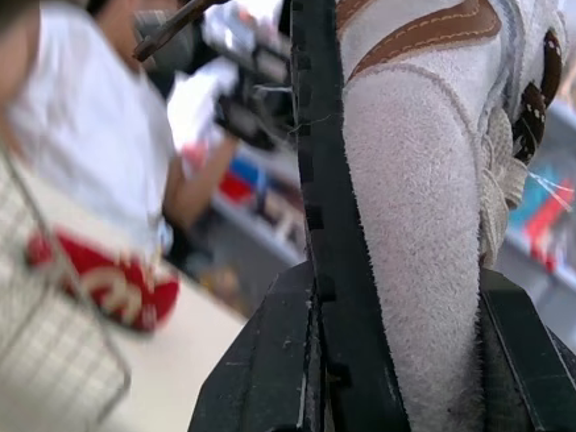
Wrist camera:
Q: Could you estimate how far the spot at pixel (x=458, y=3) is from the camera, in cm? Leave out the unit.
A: 10.8
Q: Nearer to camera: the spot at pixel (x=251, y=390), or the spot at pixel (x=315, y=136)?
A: spot at pixel (x=251, y=390)
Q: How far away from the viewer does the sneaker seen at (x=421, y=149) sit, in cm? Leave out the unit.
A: 8.2
